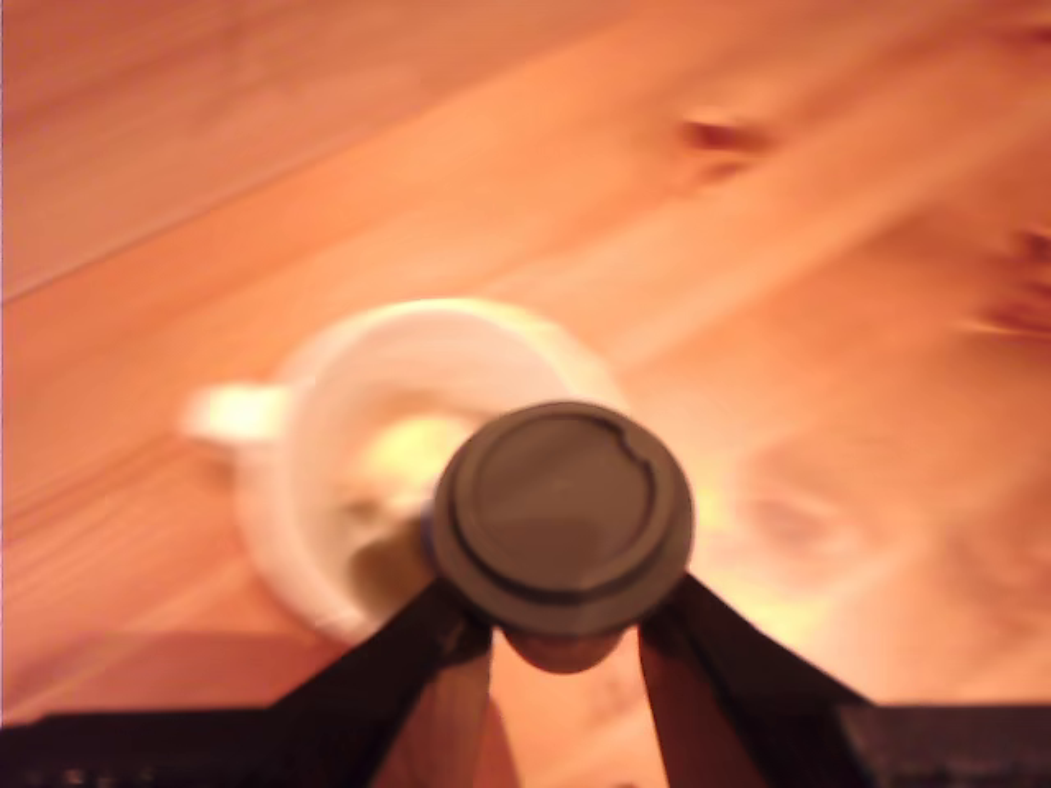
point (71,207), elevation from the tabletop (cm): 0.0
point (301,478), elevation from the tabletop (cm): 6.3
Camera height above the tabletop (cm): 23.9
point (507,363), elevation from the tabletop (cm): 6.5
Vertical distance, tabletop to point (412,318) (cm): 7.8
